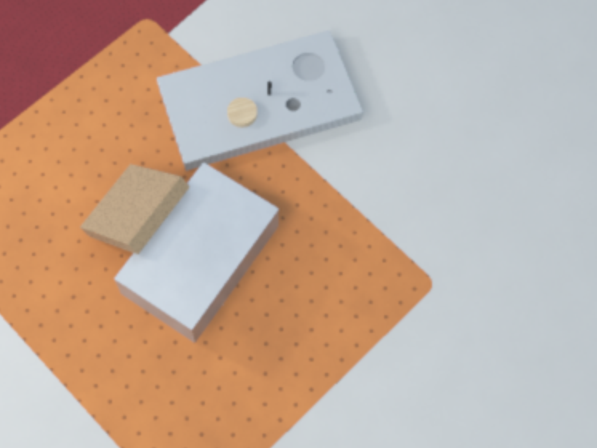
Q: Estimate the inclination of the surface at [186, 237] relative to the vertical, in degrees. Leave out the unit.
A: 90
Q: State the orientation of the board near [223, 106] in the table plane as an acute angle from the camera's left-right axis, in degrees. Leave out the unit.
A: 19
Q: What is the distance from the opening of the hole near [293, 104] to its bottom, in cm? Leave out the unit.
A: 1.4
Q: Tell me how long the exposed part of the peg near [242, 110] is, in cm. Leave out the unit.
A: 0.8
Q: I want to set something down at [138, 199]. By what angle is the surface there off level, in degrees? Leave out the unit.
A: 38
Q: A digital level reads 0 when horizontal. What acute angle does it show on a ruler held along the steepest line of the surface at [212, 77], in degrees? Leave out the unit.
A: 0
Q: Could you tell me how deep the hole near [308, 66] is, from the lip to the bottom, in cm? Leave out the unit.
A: 0.5
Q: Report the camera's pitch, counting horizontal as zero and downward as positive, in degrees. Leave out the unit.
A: 68
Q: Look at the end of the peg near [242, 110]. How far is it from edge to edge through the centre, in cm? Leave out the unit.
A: 2.8
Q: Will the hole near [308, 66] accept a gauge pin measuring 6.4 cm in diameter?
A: No.
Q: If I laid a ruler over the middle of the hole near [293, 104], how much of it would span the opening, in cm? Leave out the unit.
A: 1.5
